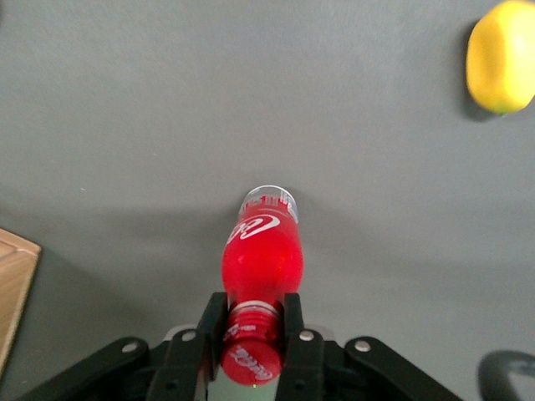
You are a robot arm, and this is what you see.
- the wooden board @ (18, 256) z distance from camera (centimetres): 31.9
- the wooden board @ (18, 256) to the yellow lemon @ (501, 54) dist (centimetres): 46.8
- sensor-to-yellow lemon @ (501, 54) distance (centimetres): 24.7
